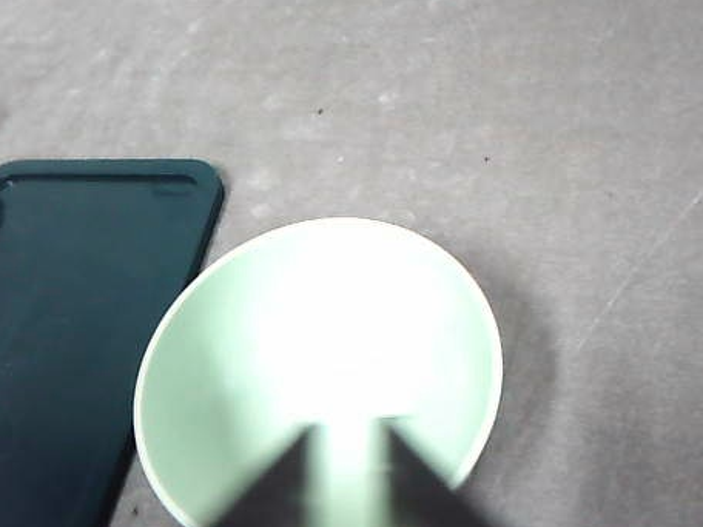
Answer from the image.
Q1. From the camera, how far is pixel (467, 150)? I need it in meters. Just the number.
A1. 0.371

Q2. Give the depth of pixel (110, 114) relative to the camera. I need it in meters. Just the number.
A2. 0.448

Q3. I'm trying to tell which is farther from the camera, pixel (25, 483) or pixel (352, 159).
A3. pixel (352, 159)

